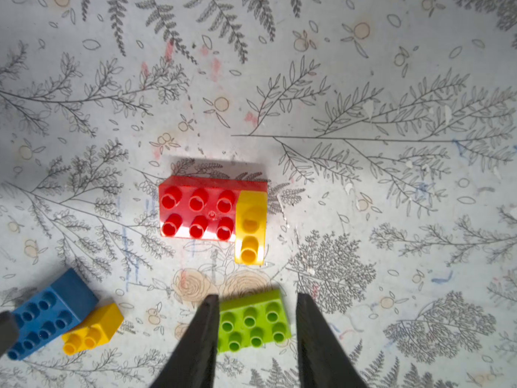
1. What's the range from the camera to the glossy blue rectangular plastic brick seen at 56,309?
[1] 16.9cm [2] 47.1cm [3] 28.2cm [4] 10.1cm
1
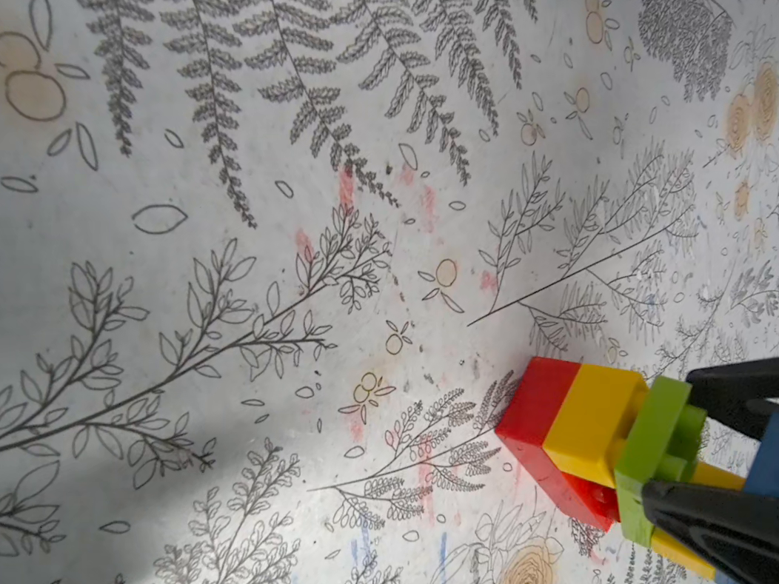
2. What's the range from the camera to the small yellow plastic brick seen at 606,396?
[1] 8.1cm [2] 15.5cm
2
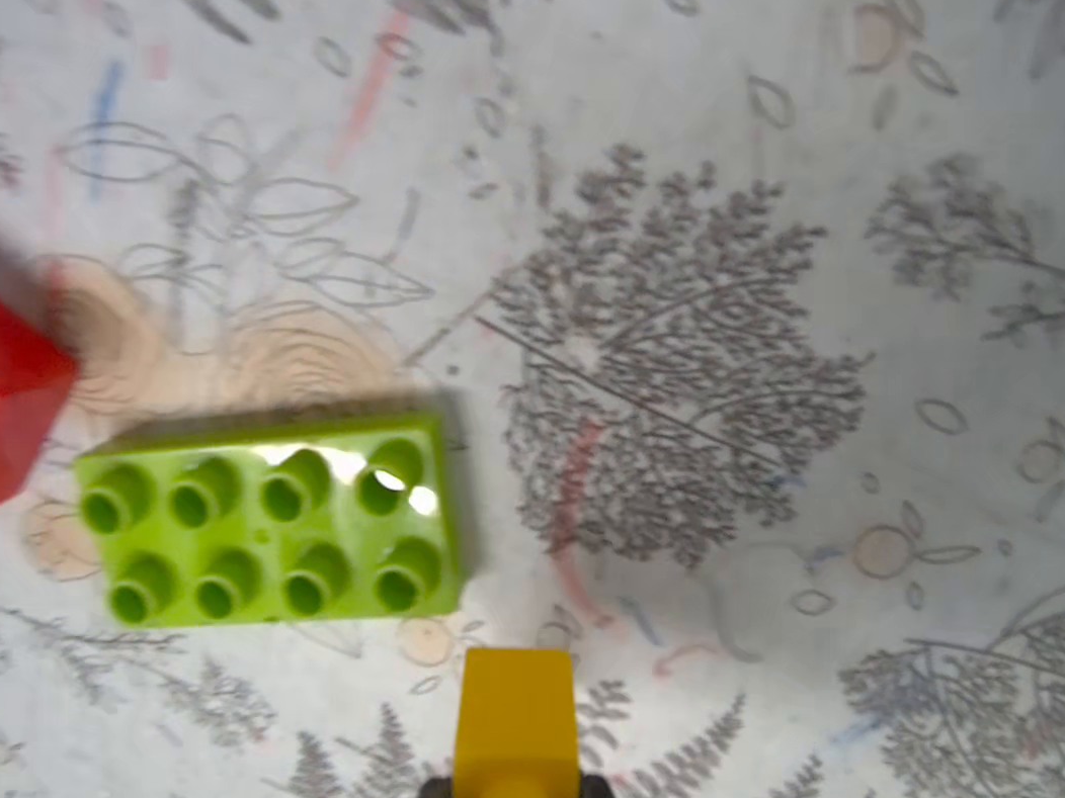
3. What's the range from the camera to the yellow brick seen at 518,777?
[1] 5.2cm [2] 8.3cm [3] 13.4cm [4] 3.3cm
2
